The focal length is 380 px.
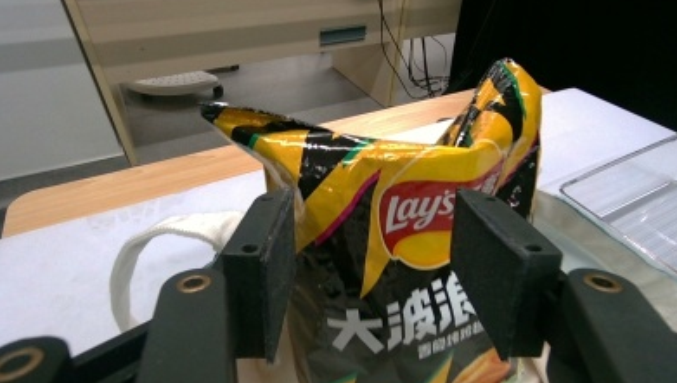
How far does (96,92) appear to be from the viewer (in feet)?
3.943

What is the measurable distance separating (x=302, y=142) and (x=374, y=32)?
1.620m

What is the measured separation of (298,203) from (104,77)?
4.480ft

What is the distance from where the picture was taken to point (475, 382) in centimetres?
17.7

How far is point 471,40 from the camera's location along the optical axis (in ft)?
4.729

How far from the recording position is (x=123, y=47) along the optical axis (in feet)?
3.911

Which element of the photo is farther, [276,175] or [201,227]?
[201,227]

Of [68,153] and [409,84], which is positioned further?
[409,84]

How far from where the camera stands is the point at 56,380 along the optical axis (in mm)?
50

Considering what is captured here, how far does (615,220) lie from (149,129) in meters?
1.686

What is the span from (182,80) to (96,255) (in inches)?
64.06

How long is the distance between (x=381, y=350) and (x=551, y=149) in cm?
43.0

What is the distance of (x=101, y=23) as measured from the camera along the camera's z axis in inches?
44.28

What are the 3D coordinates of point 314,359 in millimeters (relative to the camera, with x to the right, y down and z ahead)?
(-10, 72, 159)

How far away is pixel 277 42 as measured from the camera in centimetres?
142.2

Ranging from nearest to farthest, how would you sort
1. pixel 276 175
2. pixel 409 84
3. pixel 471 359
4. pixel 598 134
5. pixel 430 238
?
pixel 276 175 < pixel 430 238 < pixel 471 359 < pixel 598 134 < pixel 409 84

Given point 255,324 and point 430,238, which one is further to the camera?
point 430,238

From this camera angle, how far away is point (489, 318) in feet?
0.273

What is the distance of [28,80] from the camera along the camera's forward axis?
43.04 inches

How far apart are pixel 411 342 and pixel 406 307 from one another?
0.64 inches

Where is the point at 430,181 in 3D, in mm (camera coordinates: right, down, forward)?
(33, -4, 135)

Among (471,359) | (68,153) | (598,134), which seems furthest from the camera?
(68,153)

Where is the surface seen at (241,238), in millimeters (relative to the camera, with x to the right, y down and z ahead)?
(-20, 9, 75)
